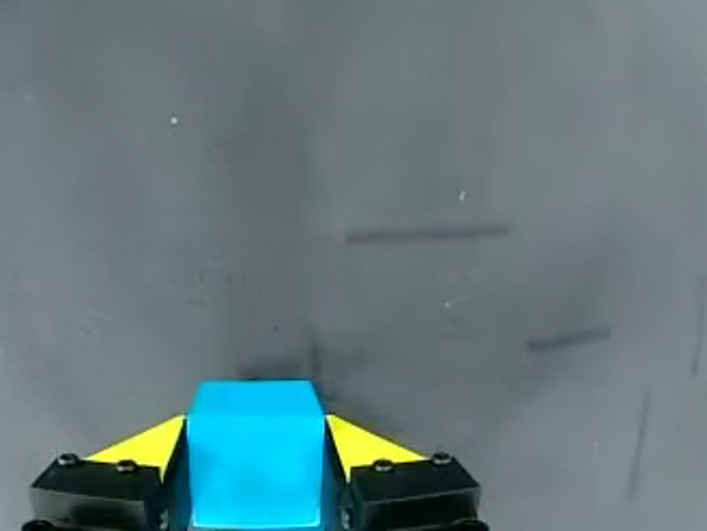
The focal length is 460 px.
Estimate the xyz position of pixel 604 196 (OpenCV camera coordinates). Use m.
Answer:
(0.086, -0.022, 0.135)

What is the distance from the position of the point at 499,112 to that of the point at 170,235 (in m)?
0.10

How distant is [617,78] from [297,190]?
0.12 metres

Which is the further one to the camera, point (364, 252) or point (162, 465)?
point (364, 252)

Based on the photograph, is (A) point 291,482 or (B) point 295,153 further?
(B) point 295,153

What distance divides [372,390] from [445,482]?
54 mm

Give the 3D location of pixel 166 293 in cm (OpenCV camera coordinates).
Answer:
(-5.2, 0.8, 12.0)

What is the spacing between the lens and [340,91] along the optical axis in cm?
12.5

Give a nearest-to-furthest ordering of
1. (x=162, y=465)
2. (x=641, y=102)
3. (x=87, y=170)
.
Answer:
(x=162, y=465) < (x=87, y=170) < (x=641, y=102)

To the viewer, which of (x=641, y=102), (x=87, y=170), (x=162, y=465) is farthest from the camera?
(x=641, y=102)

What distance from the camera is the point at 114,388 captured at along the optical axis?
0.12 m

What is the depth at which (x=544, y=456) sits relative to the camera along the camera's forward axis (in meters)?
0.13

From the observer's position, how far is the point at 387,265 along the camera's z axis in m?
0.13

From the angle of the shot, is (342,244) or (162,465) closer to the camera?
(162,465)

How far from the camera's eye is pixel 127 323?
119mm

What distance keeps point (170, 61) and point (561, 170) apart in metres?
0.13

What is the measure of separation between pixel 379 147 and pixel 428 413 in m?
0.08

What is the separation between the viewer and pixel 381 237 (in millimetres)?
127

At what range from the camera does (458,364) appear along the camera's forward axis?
13.0 cm

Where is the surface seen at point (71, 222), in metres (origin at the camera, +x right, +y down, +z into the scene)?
(-0.083, -0.013, 0.117)

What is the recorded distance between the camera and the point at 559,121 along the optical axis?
133mm

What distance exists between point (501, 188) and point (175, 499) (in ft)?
0.39

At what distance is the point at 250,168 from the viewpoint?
12.3cm
